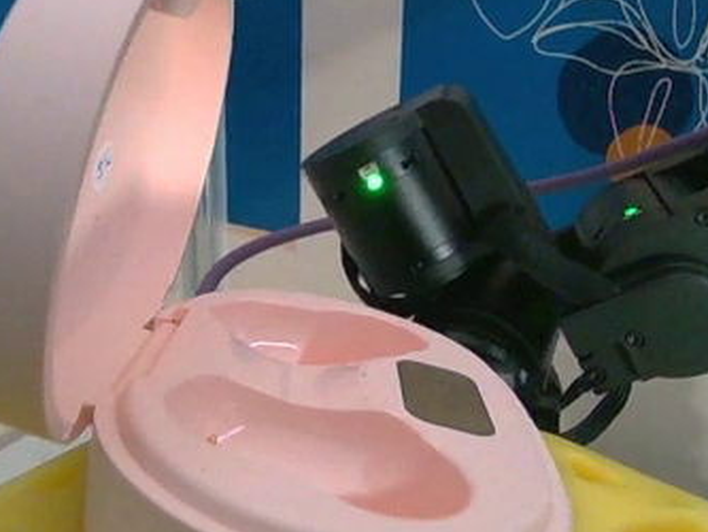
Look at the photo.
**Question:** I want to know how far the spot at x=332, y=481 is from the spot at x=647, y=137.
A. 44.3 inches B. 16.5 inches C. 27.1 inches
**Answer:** C

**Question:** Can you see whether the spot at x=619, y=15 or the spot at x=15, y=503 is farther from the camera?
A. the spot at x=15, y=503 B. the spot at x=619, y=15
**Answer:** B

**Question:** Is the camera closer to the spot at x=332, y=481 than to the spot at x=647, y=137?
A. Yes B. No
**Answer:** A

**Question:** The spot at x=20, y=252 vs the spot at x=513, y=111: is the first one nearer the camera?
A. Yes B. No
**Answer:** A

